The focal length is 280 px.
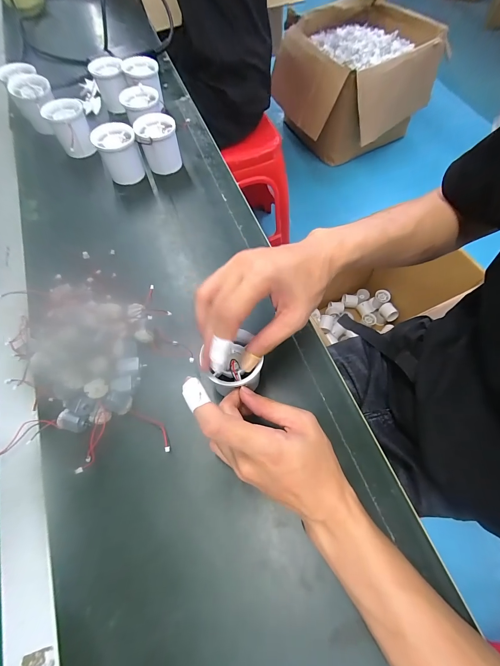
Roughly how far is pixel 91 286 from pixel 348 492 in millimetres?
328

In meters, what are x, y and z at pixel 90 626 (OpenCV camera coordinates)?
(-0.124, 0.231, 0.200)

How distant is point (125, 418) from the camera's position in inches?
10.66

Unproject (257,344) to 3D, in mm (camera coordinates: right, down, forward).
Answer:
(7, 13, 236)

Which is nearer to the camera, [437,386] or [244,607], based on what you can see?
[244,607]

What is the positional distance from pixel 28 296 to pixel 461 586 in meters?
1.307

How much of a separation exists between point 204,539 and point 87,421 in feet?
0.506

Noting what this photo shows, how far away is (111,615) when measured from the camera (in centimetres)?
20.4

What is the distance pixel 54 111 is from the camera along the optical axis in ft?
1.504

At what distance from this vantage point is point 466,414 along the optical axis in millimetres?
300

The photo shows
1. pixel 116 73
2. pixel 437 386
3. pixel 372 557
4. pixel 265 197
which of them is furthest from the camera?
pixel 265 197

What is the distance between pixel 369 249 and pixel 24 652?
0.436 meters

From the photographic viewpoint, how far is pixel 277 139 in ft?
3.265

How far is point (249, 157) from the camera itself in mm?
948

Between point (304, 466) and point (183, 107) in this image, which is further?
point (183, 107)

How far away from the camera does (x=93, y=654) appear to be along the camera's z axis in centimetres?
19.2

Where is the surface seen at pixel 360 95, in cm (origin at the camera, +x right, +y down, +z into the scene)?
(48.7, -101.8, 130.8)

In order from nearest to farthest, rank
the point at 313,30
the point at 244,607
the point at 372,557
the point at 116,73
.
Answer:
1. the point at 372,557
2. the point at 244,607
3. the point at 116,73
4. the point at 313,30

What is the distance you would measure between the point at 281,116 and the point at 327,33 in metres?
0.399

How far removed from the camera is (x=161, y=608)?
0.663 feet

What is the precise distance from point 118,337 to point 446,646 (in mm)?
355

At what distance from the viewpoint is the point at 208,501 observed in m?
0.239

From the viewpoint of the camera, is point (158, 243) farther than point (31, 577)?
Yes
